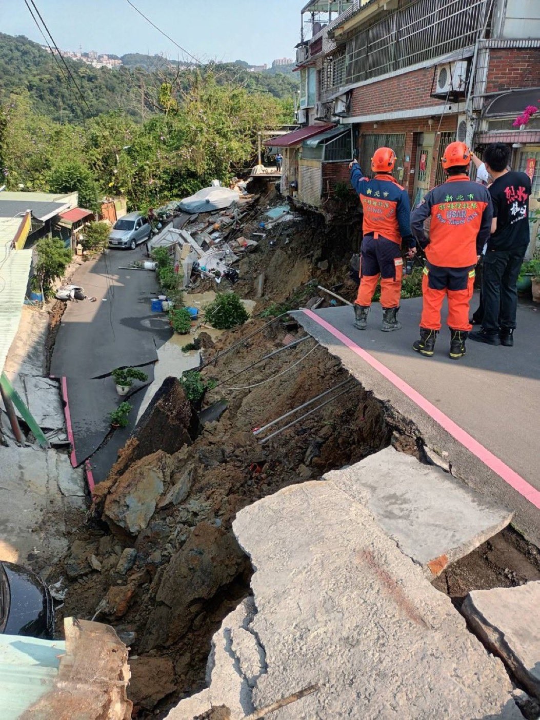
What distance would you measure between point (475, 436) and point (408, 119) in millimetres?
10689

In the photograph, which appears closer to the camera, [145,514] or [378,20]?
[145,514]

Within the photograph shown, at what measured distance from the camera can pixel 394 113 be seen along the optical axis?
12641 mm

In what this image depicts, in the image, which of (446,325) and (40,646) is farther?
(446,325)

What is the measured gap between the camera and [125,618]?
5059 mm

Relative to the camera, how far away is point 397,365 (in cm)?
546

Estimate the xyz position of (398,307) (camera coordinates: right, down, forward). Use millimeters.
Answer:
(1556, -638, 6375)

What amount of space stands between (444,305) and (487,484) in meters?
4.24

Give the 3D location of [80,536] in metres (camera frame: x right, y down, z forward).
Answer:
(-2.90, 2.69, 8.02)

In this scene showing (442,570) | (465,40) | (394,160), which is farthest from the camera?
(465,40)

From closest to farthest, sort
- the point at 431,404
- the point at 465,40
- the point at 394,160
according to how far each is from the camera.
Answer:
the point at 431,404, the point at 394,160, the point at 465,40

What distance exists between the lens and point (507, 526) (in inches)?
127

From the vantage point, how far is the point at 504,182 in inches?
229

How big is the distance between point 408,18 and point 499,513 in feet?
42.4

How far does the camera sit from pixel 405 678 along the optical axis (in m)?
2.33

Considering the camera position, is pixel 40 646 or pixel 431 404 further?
pixel 431 404

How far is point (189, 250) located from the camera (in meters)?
24.4

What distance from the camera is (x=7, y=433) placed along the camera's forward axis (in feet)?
36.1

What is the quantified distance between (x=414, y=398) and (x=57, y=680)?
3.40 meters

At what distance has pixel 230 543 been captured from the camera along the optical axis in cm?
461

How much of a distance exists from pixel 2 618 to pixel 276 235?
829 inches

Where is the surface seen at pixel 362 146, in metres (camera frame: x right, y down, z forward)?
(2.96, -6.84, 16.83)

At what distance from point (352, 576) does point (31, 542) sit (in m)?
6.62
